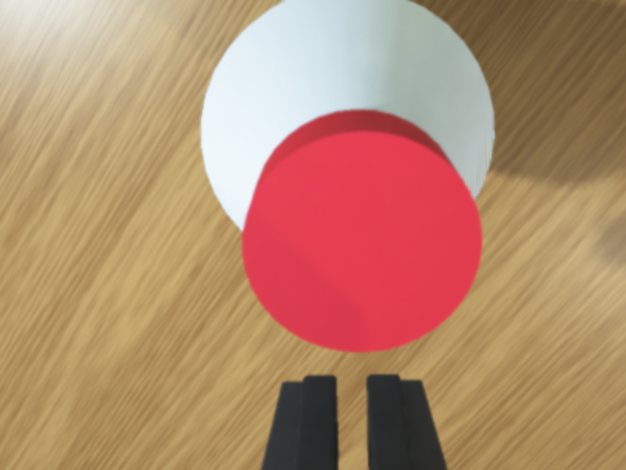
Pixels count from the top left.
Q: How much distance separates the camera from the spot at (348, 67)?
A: 10.0cm
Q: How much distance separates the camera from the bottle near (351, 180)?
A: 7.6cm
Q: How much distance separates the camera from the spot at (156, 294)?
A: 28.1cm
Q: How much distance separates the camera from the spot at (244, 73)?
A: 11.3cm
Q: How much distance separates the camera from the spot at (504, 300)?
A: 28.0cm
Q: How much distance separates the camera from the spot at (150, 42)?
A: 24.0cm
